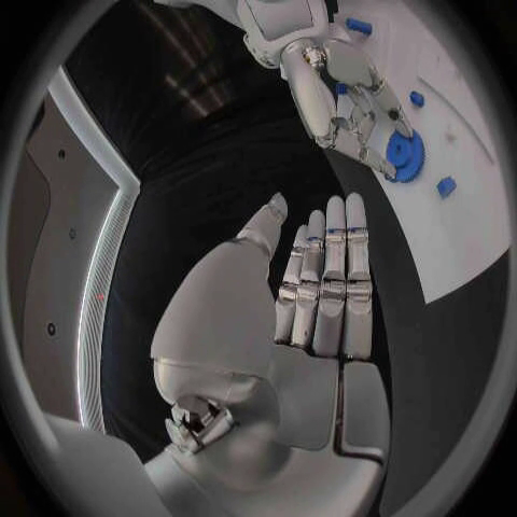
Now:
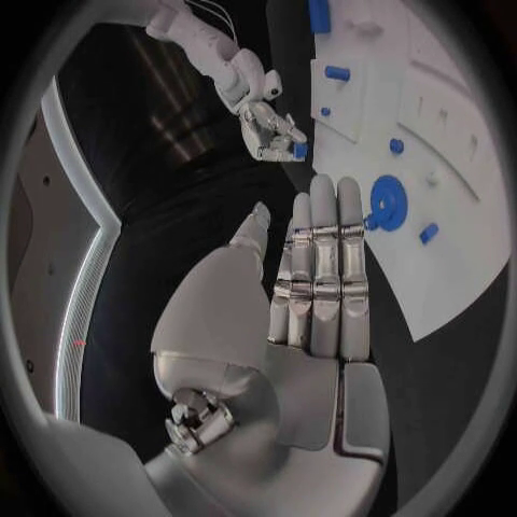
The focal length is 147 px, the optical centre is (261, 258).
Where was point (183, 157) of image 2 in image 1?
[200, 113]
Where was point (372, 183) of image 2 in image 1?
[393, 135]
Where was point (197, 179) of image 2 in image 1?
[215, 133]
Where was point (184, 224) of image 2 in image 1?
[203, 178]
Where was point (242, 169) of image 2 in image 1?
[262, 123]
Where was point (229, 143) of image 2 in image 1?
[248, 97]
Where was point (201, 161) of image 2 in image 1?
[219, 114]
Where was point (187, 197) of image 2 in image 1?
[206, 152]
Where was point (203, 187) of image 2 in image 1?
[221, 142]
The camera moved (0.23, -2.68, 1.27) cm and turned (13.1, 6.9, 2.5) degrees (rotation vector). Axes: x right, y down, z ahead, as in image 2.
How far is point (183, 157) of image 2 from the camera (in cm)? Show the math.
Match in image 1: (200, 113)
Lens distortion: too large to triangulate
Depth ≈ 111.0 cm
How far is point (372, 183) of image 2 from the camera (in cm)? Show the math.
Match in image 1: (393, 135)
Lens distortion: too large to triangulate
Depth ≈ 17.5 cm
